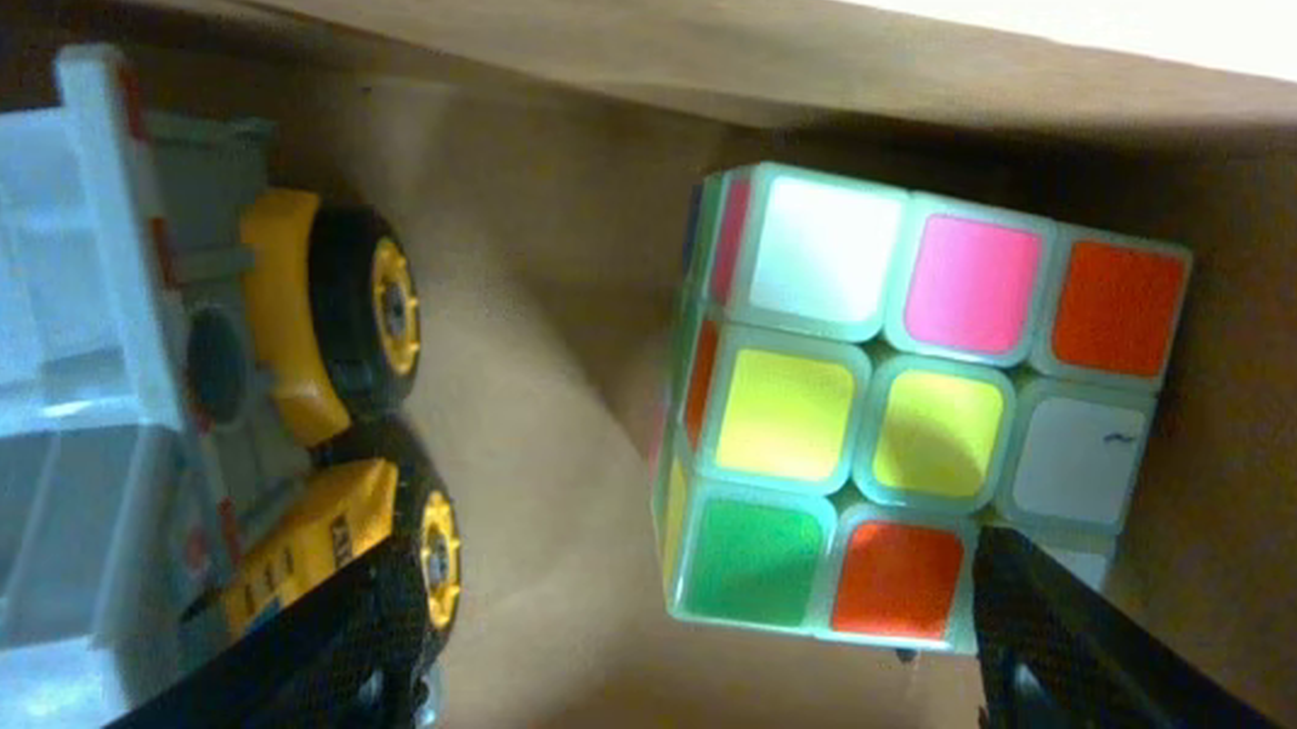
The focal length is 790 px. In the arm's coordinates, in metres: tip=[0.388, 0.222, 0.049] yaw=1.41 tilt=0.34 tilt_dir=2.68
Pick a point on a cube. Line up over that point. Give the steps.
Cube: at (970, 263)
Spot straight below the gripper: (669, 556)
Gap right in the image ≈ 0.036 m
Gap up in the image ≈ 0.037 m
Image right, in the arm's axes = (cos(yaw), sin(yaw)) = (cos(1.41), sin(1.41)) = (0.160, 0.987)
Image up, in the arm's axes = (-sin(yaw), cos(yaw)) = (-0.987, 0.160)
Move = gap right × image right + gap up × image up = 0.036 × (0.160, 0.987) + 0.037 × (-0.987, 0.160) = (-0.031, 0.041) m
Goal = tip + move = (0.388, 0.222) + (-0.031, 0.041) = (0.357, 0.263) m
Distance to move = √((-0.031)² + 0.041²) = 0.051 m
Lined up before moving (within 0.02 m)? 0.051 ≥ 0.02, so no
